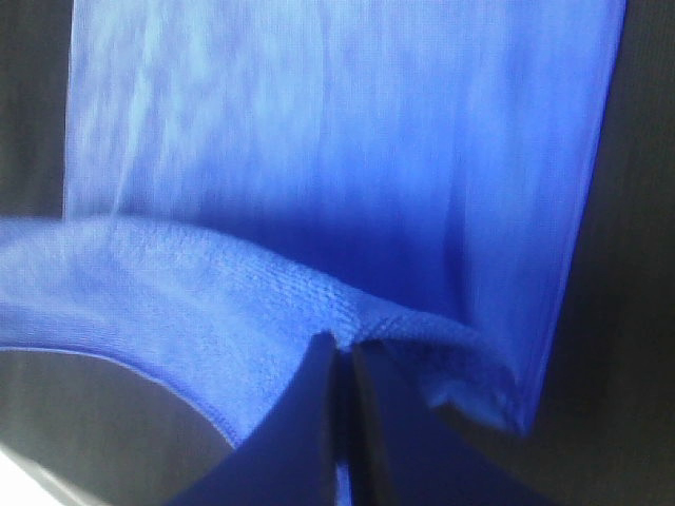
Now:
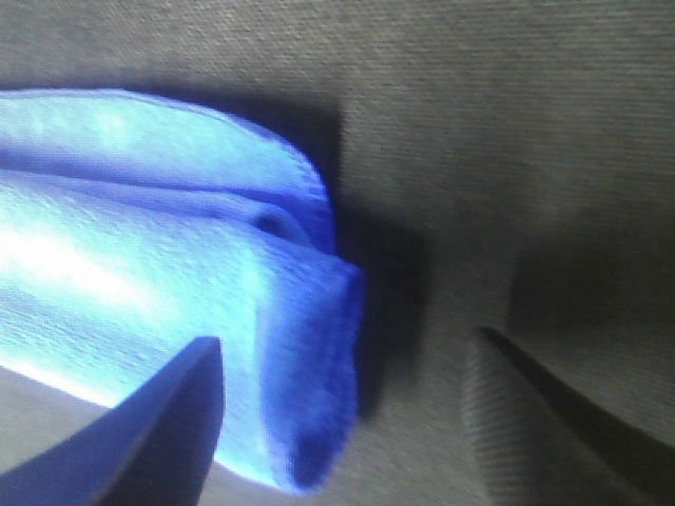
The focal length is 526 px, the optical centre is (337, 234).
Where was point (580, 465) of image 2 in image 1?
on the gripper
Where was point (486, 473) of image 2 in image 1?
on the gripper
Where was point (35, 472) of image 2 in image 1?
on the gripper
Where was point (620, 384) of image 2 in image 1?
out of view
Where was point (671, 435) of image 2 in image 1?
out of view
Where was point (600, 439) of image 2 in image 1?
on the gripper
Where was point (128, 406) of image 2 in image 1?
on the gripper
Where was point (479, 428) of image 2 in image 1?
on the gripper
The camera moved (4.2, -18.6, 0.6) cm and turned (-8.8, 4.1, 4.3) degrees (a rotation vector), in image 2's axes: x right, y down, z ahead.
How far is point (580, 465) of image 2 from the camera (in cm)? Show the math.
Match in image 1: it moves with the camera, so can't triangulate
Depth ≈ 7.1 cm
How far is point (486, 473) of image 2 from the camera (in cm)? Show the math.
Match in image 1: it moves with the camera, so can't triangulate
Depth ≈ 11.1 cm
